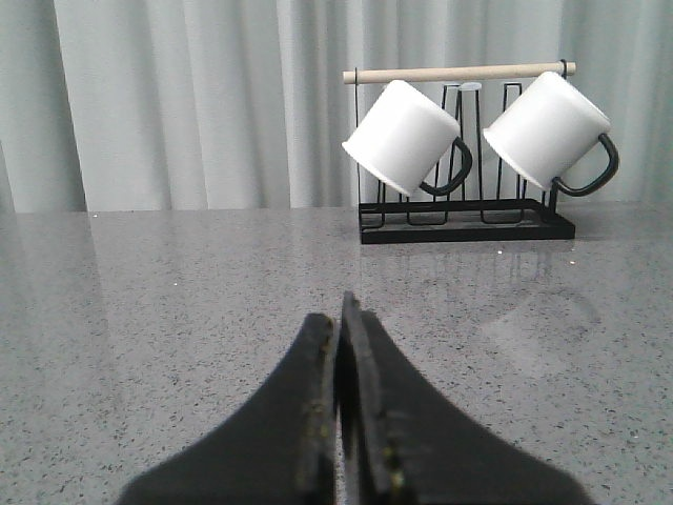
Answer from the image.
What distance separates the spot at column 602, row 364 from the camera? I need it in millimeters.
The spot at column 602, row 364 sits about 317 millimeters away.
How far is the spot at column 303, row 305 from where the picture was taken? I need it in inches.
Roughly 16.2 inches.
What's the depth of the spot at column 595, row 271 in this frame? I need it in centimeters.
I'd say 46.0 centimeters.
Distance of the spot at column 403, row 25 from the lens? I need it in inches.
Somewhere near 26.9 inches.
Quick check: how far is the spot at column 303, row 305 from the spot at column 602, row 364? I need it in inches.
Roughly 8.3 inches.
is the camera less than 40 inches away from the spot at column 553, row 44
Yes.
